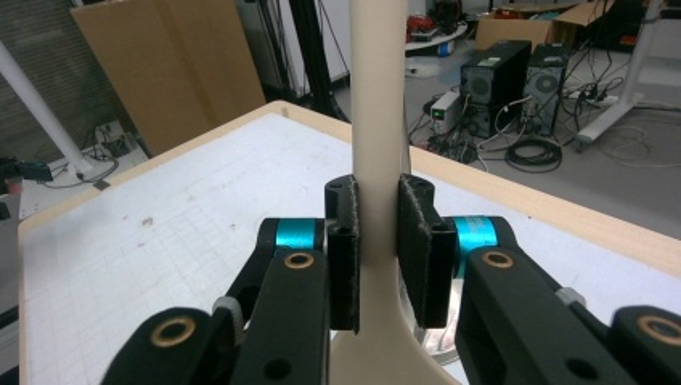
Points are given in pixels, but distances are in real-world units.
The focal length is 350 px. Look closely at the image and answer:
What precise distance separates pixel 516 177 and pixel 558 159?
0.673 ft

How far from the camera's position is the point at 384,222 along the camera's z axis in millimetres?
109

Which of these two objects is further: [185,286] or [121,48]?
[121,48]

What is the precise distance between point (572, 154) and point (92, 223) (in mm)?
1664

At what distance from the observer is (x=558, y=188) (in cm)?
132.0

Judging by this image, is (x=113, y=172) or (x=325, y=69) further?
(x=113, y=172)

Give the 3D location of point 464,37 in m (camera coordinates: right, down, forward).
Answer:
(1.040, -1.291, 2.876)

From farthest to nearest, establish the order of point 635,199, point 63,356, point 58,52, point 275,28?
point 58,52 → point 275,28 → point 635,199 → point 63,356

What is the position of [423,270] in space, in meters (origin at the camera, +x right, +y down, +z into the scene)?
(0.019, 0.018, 0.080)

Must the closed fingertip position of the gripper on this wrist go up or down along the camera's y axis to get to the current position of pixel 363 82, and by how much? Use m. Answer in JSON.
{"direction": "up", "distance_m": 0.038}

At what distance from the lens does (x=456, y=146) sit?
5.492ft

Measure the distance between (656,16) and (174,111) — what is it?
2232 millimetres

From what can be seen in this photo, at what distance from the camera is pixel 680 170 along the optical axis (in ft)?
4.175

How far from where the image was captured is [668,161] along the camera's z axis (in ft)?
4.341

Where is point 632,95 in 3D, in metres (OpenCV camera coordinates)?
(1.288, -0.431, 1.523)

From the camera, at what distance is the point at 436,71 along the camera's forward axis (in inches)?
97.09

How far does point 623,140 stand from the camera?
1470 mm

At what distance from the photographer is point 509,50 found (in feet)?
5.215

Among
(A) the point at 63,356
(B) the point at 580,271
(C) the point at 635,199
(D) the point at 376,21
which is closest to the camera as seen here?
(D) the point at 376,21

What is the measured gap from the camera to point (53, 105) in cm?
207.8

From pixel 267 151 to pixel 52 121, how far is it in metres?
1.999

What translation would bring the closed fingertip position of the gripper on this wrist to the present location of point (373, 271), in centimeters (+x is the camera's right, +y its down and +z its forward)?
(0.2, 1.8, 0.1)

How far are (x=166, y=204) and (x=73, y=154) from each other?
1.995 meters

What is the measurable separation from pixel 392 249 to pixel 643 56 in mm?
1842

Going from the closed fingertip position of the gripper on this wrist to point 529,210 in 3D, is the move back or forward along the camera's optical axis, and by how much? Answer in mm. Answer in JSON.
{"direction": "forward", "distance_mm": 311}

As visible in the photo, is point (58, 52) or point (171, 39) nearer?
point (171, 39)

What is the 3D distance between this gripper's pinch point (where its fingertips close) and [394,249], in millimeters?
13
